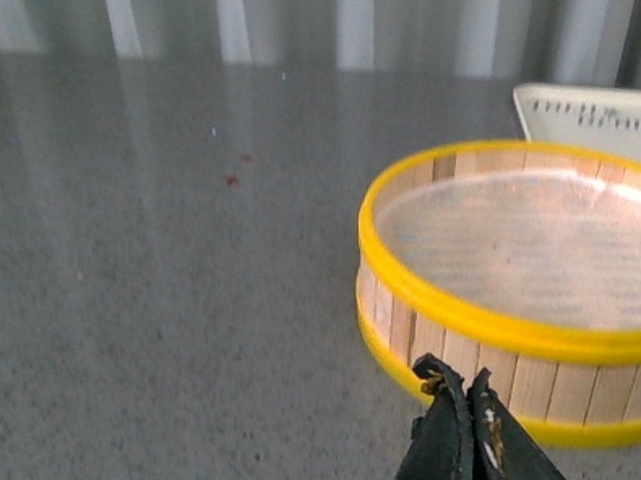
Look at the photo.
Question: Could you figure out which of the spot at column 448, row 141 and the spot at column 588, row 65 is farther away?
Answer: the spot at column 588, row 65

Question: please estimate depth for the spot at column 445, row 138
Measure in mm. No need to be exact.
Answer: 623 mm

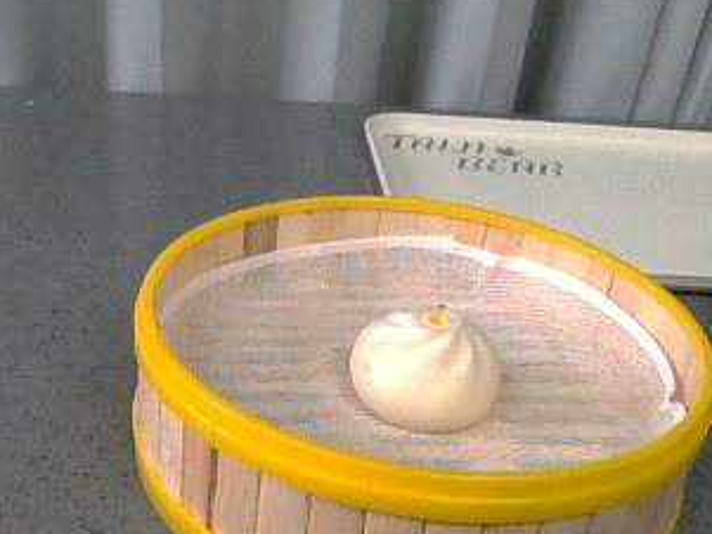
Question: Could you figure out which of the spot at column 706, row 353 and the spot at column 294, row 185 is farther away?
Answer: the spot at column 294, row 185

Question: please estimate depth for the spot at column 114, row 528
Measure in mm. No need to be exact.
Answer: 325 mm

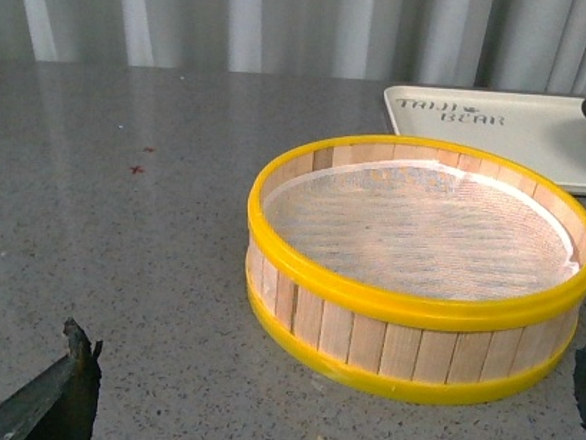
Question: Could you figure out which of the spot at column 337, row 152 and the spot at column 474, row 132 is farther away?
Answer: the spot at column 474, row 132

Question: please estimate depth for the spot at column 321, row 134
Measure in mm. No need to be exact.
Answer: 637 mm

